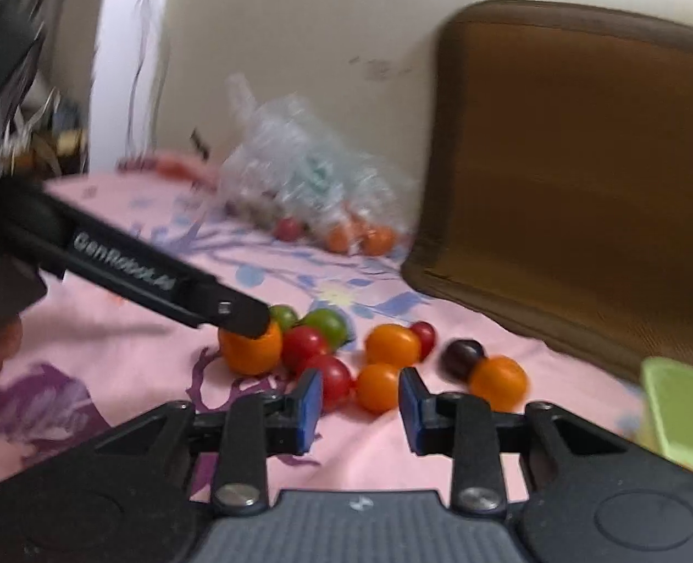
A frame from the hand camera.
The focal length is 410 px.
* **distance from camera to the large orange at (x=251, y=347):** 0.210 m
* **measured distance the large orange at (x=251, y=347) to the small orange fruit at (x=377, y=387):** 0.069 m
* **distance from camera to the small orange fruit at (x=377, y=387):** 0.205 m
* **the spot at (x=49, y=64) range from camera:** 0.800 m
